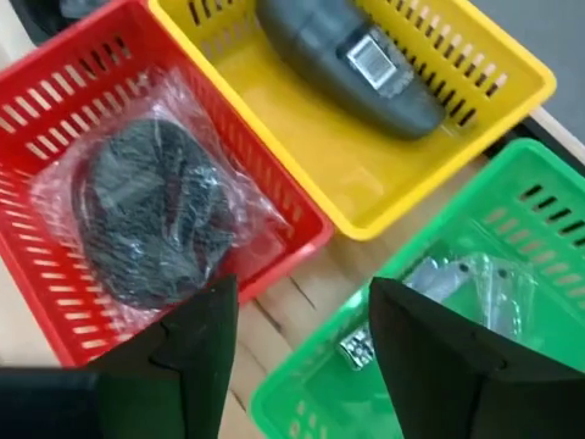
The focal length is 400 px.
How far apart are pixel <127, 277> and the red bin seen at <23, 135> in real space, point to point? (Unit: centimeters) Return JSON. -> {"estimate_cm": 9.6}
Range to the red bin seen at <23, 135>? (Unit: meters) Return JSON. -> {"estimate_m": 0.195}
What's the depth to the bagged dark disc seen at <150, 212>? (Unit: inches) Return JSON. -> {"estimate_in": 7.2}
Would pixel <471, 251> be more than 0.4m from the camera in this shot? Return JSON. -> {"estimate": false}
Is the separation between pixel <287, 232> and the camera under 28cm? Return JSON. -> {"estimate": true}
